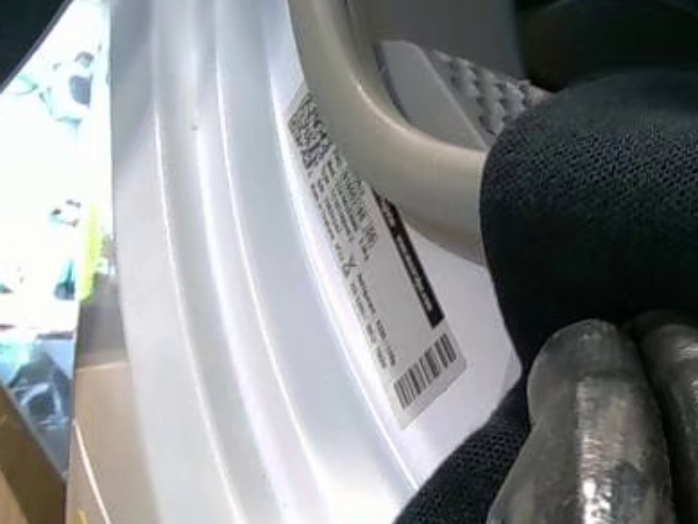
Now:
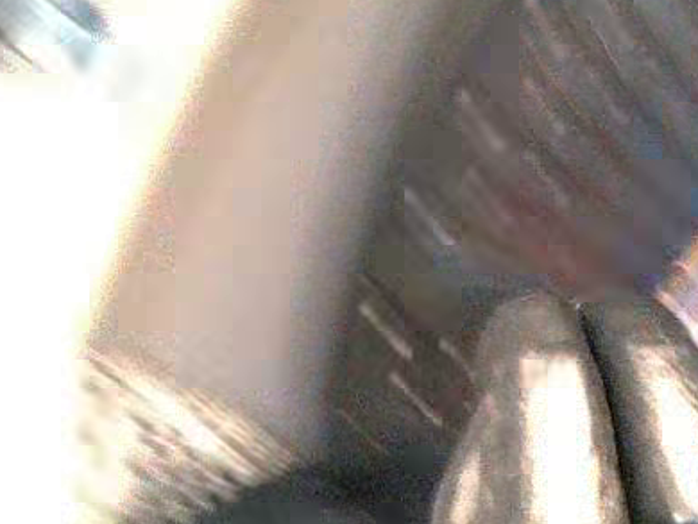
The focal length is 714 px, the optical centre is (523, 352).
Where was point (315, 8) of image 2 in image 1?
out of view
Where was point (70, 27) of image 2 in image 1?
out of view
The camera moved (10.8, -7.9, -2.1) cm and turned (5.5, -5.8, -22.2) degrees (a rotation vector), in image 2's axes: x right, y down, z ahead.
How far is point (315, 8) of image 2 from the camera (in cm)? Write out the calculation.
Match in image 1: out of view, so can't triangulate
Depth by eye ≈ 21.8 cm
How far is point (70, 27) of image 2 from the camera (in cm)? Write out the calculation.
Match in image 1: out of view, so can't triangulate
Depth by eye ≈ 20.1 cm
